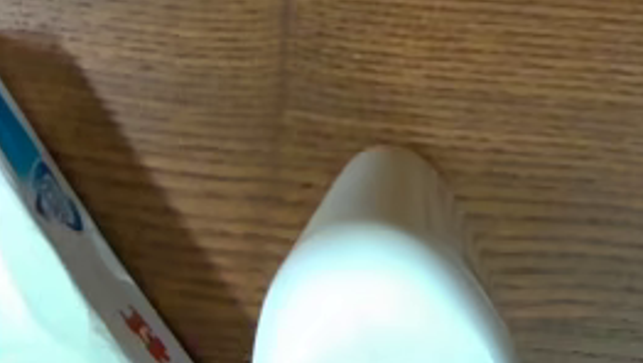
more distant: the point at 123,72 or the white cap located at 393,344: the point at 123,72
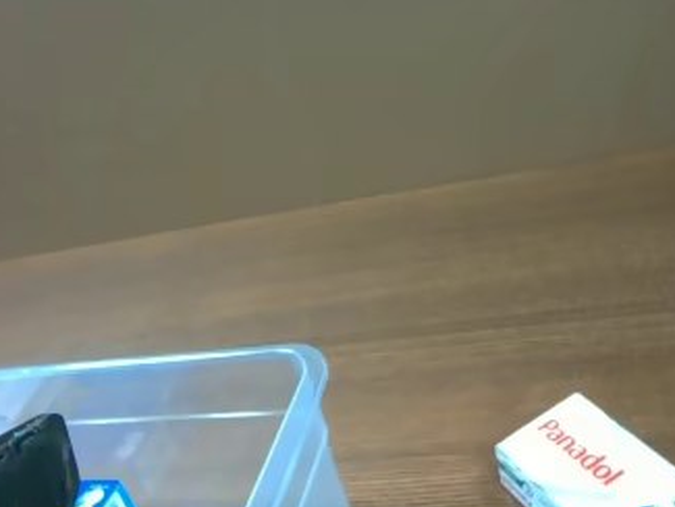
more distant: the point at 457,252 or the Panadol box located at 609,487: the point at 457,252
